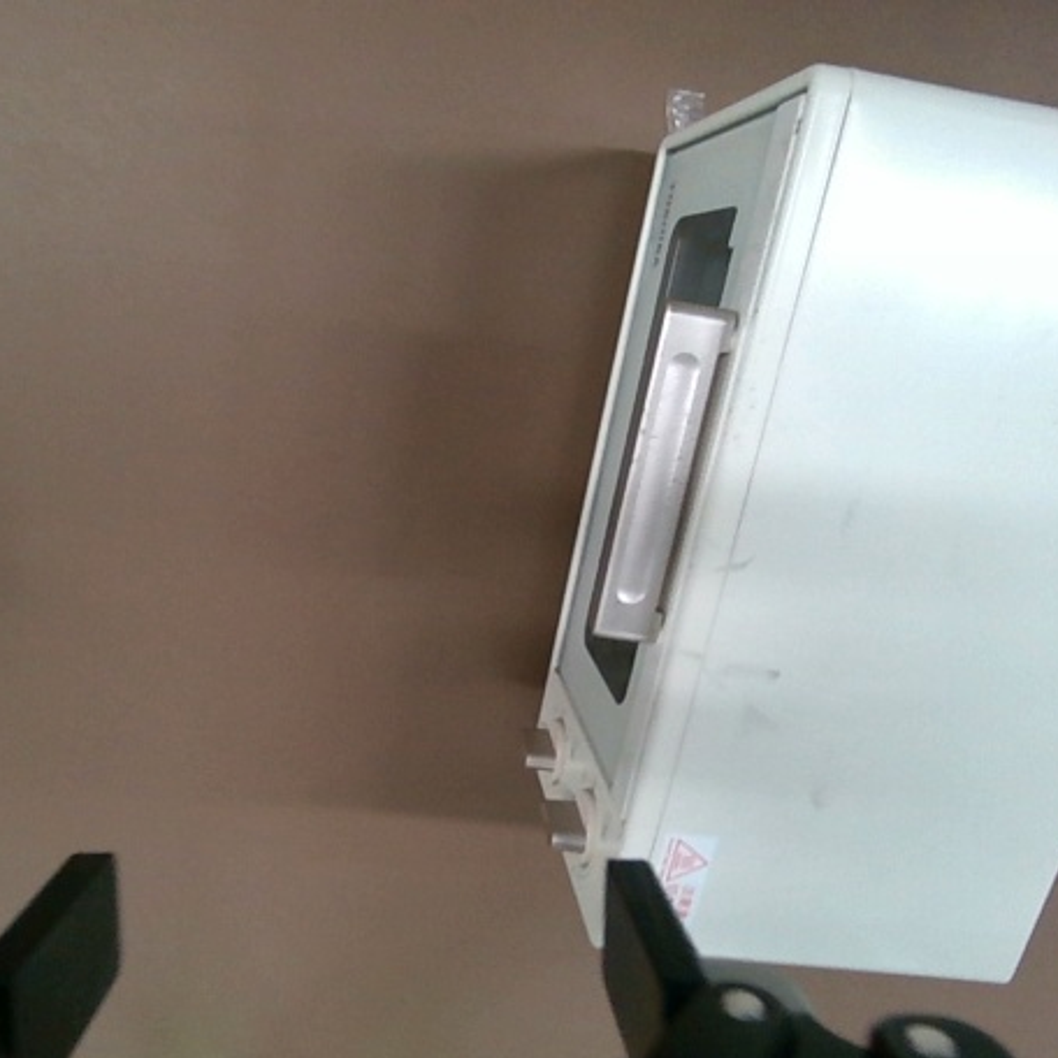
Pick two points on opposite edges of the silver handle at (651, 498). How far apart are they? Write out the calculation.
True size ≈ 13.0 cm
Endpoints: (616, 635), (700, 307)
Size in pixels = √((700 − 616)² + (635 − 307)²) = 339 px
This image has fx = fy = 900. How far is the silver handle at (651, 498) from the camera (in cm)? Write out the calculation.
Depth = focal length × true size / size in pixels = 900 × 13.0 / 339 = 34.5 cm
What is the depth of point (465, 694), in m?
0.58
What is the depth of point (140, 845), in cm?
59.2
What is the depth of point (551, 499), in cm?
54.2
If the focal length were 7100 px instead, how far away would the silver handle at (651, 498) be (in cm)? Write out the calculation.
Depth = focal length × true size / size in pixels = 7100 × 13.0 / 339 = 272.3 cm
